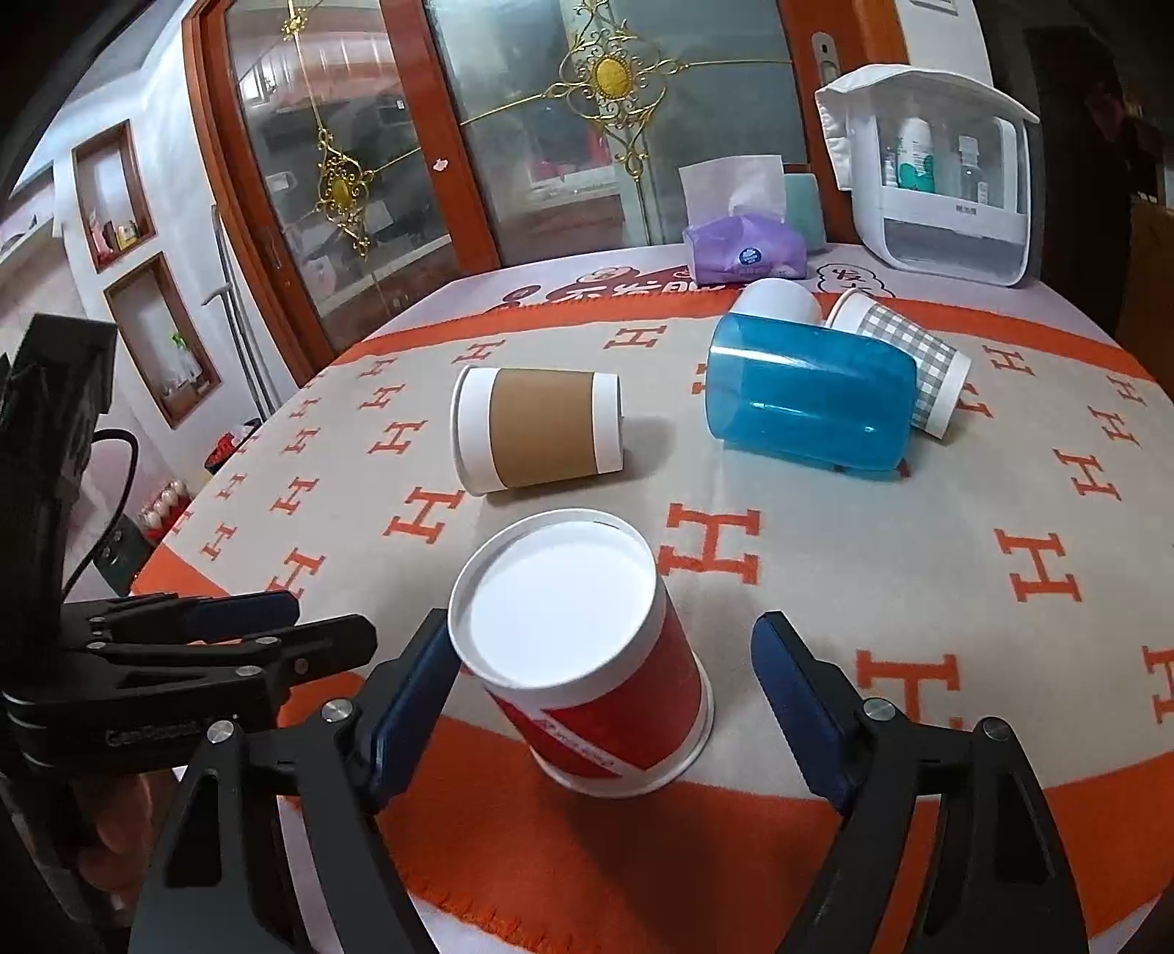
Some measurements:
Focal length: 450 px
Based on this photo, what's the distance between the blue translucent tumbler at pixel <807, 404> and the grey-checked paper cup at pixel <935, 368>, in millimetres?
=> I get 87 millimetres.
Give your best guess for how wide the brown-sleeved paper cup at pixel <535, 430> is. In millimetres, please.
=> It's about 88 millimetres across.
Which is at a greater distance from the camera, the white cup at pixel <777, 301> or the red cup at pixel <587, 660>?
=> That's the white cup.
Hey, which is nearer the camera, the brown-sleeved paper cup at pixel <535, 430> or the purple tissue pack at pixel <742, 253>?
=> The brown-sleeved paper cup, it seems.
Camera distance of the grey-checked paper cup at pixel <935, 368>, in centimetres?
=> Close to 19.1 centimetres.
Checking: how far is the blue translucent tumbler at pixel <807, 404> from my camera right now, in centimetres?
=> 20.0 centimetres, roughly.
